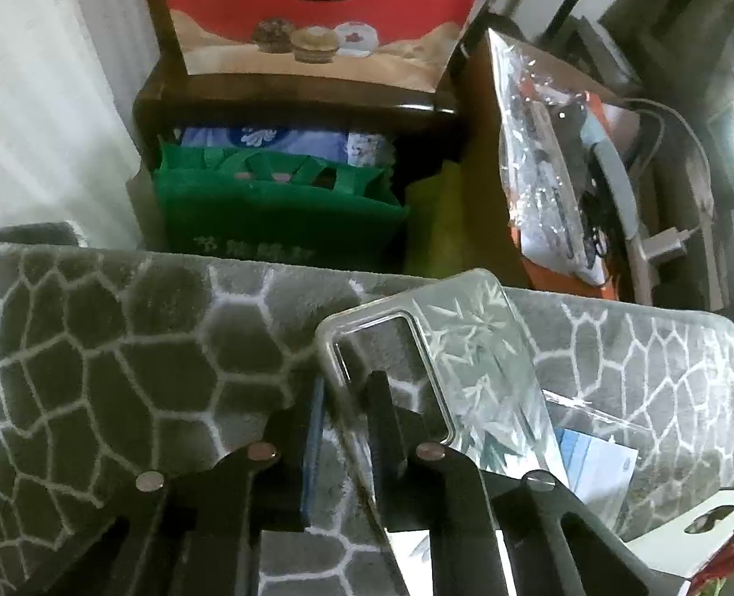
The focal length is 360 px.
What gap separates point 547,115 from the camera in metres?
0.420

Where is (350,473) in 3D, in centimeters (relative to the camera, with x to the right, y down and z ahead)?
(-0.5, 6.3, 12.0)

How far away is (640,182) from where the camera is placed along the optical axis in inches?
17.52

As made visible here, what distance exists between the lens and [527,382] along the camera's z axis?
0.129 meters

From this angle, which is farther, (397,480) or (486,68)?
(486,68)

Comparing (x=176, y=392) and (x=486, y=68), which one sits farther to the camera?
(x=486, y=68)

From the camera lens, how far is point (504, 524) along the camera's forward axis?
0.217ft

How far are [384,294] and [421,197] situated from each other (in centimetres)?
42.4

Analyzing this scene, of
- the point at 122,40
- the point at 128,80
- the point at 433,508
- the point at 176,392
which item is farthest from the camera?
the point at 128,80

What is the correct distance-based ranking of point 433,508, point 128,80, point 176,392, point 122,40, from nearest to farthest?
point 433,508
point 176,392
point 122,40
point 128,80

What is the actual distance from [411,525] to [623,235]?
20.73 inches

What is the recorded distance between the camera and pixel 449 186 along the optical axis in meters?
0.483

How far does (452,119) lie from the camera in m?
0.428

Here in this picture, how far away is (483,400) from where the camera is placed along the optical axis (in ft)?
0.409

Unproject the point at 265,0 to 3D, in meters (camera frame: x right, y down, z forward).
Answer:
(-0.097, -0.303, 0.267)

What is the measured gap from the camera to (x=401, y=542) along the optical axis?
0.374 ft

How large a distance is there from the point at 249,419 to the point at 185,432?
0.025 m

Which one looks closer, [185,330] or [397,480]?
[397,480]

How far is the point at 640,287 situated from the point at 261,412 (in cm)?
52.8

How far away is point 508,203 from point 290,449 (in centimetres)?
32.3

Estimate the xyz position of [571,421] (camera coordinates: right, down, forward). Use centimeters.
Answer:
(9.4, 5.6, 14.0)

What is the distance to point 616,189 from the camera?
394mm

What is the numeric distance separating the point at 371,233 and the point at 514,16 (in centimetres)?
71.0
